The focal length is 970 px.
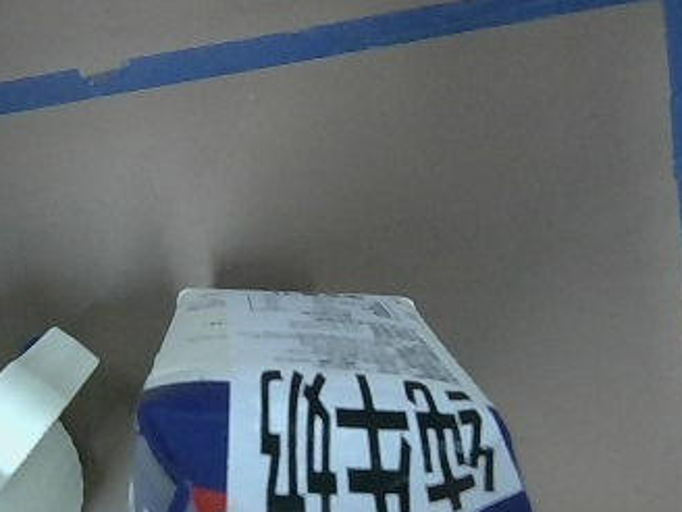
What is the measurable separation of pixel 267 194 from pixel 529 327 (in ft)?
0.323

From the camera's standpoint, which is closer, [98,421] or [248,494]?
[248,494]

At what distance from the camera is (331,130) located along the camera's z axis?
31.7 cm

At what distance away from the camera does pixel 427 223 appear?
1.060 ft

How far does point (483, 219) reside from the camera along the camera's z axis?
1.065 ft

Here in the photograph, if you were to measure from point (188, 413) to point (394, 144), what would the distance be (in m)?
0.164

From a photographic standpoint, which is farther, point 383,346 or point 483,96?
point 483,96

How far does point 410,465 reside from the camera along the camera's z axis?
6.62 inches

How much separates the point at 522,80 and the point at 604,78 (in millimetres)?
26

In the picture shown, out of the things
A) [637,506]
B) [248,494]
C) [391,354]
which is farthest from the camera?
[637,506]

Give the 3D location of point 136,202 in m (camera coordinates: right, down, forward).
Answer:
(-0.067, -0.017, 0.313)

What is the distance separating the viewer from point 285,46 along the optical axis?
0.313m

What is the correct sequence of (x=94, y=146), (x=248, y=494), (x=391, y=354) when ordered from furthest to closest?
(x=94, y=146), (x=391, y=354), (x=248, y=494)

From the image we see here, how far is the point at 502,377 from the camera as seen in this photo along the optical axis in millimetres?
331

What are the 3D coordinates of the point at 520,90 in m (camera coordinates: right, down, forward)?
(0.057, -0.053, 0.321)

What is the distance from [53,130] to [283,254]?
0.277ft

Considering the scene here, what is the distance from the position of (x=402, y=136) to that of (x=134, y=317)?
106 millimetres

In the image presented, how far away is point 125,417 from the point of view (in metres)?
0.321

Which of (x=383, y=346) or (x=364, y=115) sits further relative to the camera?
(x=364, y=115)

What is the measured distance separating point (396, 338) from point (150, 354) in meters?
0.119

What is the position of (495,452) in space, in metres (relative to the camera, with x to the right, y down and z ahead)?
(0.028, 0.036, 0.175)

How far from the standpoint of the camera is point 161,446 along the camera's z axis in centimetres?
16.7

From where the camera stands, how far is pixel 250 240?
1.043 feet
